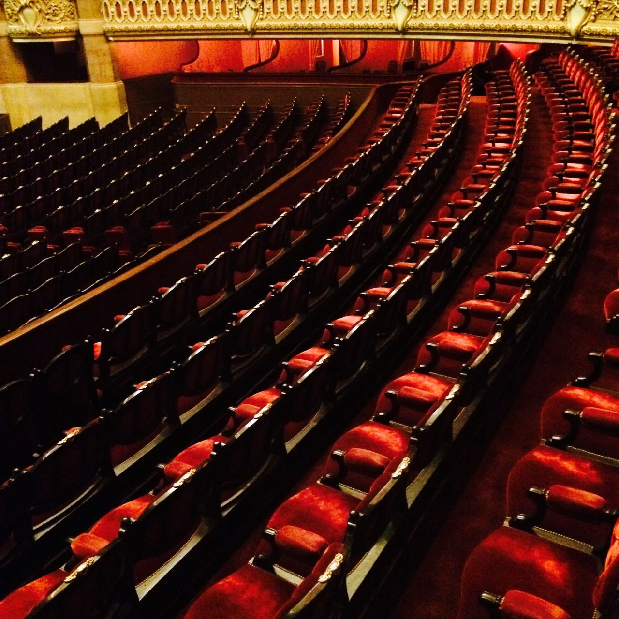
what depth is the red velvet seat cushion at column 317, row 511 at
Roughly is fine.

Approximately 486 cm.

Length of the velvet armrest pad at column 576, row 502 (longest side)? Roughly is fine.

Approximately 26 cm.

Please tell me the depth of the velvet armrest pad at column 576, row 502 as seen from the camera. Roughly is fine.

Approximately 442 cm.

